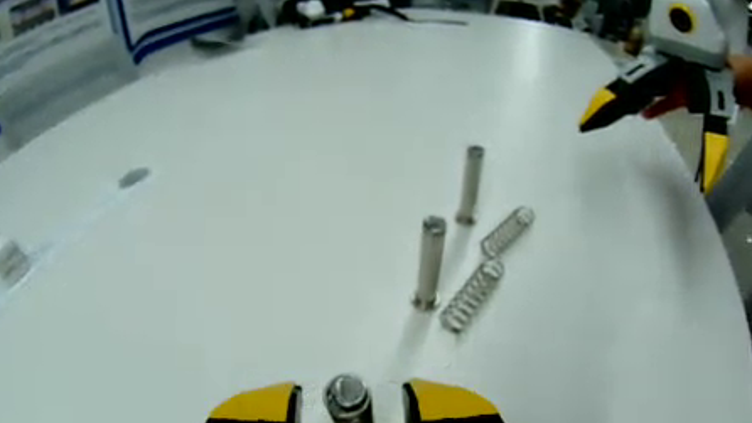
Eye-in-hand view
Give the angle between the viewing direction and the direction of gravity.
About 53°
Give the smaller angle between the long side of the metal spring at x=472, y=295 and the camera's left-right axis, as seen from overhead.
About 48°
